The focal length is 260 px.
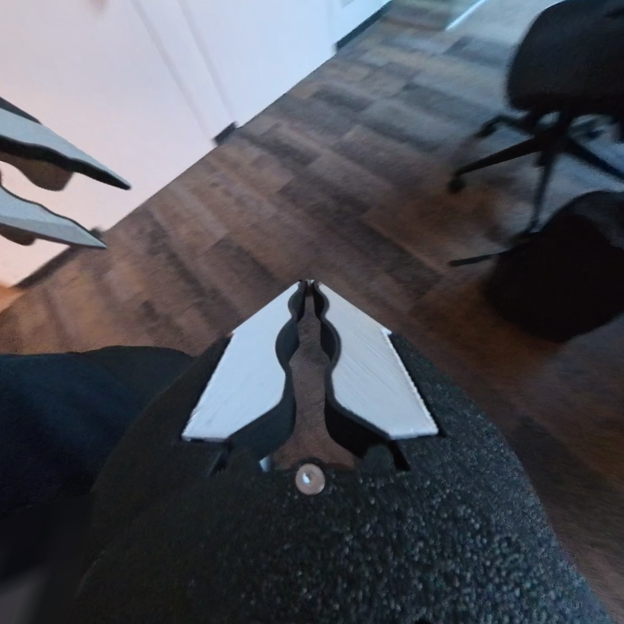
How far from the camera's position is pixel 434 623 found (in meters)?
0.036

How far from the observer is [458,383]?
93.9cm

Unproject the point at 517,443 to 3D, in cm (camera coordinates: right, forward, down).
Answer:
(66.2, 84.1, 42.2)

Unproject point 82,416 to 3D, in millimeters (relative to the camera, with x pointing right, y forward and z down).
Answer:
(-189, 216, 86)

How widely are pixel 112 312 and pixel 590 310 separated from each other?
6.513ft

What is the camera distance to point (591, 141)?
3.909 ft

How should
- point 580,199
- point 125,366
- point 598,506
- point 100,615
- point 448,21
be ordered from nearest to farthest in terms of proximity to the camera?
point 100,615
point 125,366
point 580,199
point 598,506
point 448,21

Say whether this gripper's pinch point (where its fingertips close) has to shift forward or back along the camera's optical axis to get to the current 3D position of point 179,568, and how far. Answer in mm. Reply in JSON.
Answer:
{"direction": "back", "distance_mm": 112}

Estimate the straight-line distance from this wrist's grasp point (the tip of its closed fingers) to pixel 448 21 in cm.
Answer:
267.8

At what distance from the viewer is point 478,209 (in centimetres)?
118.3

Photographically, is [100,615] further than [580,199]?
No

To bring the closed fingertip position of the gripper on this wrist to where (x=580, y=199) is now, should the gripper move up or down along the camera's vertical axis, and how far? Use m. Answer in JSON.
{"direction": "up", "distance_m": 0.288}

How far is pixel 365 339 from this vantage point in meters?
0.095

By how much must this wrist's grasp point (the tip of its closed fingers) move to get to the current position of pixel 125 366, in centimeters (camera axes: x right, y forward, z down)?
(-20.7, 13.9, 7.5)

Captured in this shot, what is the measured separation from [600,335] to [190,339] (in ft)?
5.289

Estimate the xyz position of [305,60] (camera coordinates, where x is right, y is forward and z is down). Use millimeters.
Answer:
(-42, 1810, -1736)

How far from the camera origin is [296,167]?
1.547m

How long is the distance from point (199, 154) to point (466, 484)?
2.162m

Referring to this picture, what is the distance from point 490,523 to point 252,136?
7.016ft

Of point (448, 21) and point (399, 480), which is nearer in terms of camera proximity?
point (399, 480)

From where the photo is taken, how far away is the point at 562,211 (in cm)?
73.6

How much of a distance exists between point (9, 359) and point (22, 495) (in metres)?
0.151

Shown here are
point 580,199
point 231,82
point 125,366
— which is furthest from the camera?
point 231,82

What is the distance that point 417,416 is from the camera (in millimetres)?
68

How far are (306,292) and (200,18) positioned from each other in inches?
78.59

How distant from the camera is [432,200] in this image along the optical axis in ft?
4.105

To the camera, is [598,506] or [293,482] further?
[598,506]
